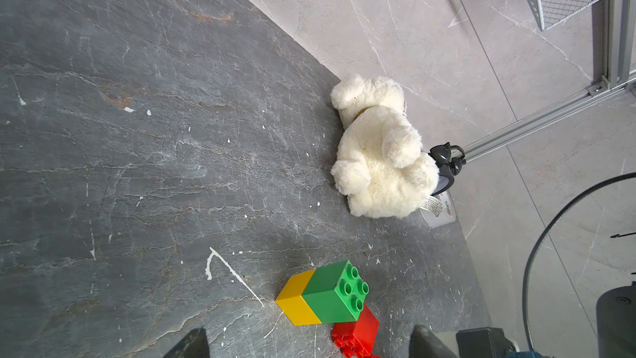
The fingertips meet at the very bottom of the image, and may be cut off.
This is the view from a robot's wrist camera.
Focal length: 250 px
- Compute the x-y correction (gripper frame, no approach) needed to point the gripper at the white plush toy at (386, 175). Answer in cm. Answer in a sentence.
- Go 11.1 centimeters right and 3.5 centimeters down.
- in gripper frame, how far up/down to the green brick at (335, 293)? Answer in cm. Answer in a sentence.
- Shift 5.2 centimeters down.
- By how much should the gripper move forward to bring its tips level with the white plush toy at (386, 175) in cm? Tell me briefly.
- About 26.8 centimeters along the axis.
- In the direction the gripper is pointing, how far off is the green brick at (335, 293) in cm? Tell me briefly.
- Around 7.6 centimeters to go.
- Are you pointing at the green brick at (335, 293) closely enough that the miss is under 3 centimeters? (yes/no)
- No
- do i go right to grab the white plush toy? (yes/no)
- Yes
